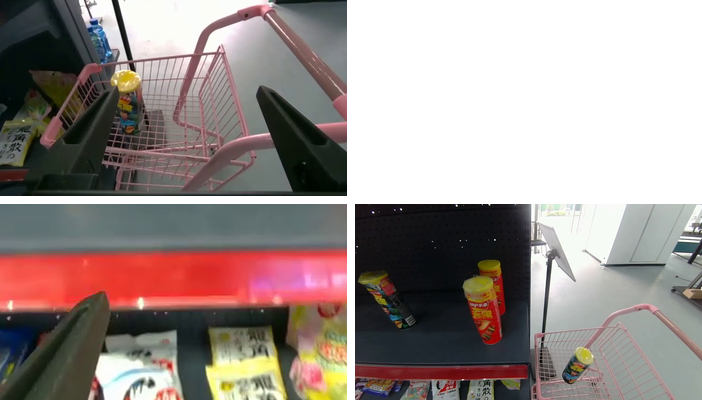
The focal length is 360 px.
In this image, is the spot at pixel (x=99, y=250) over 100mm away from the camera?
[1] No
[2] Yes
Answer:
2
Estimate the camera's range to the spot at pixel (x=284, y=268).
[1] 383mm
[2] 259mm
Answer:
2
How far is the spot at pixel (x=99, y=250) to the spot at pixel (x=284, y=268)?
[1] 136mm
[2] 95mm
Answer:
1
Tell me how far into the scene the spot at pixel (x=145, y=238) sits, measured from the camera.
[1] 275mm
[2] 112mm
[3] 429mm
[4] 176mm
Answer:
1
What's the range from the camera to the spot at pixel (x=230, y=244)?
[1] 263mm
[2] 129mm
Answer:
1
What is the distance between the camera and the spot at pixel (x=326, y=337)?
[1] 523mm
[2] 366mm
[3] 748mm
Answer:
1
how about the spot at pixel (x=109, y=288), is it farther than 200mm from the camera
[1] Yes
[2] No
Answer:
1
